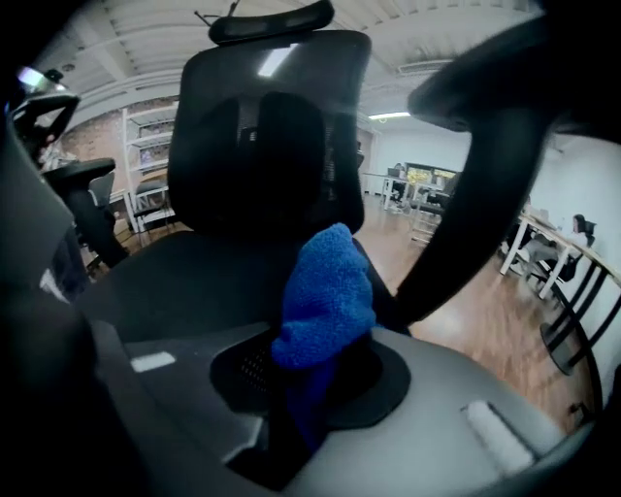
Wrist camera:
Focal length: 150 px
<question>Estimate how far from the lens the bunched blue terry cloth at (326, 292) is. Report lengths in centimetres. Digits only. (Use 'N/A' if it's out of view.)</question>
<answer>8.0</answer>
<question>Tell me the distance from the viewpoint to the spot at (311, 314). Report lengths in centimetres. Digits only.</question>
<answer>7.9</answer>
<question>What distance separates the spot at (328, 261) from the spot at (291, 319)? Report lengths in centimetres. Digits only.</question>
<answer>4.2</answer>
